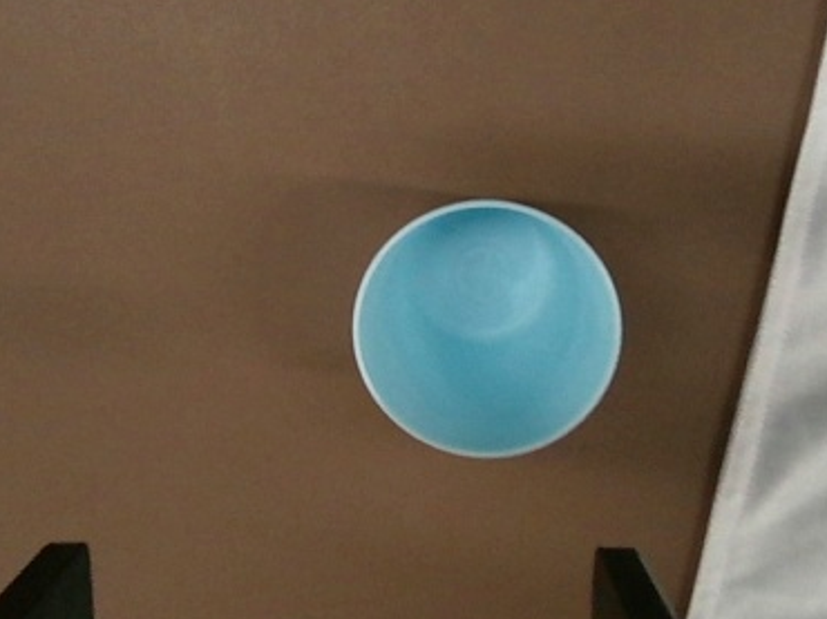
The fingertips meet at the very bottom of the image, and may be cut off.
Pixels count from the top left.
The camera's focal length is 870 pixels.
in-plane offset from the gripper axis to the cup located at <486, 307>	right 45 mm, up 33 mm
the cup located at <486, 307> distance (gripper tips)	181 mm
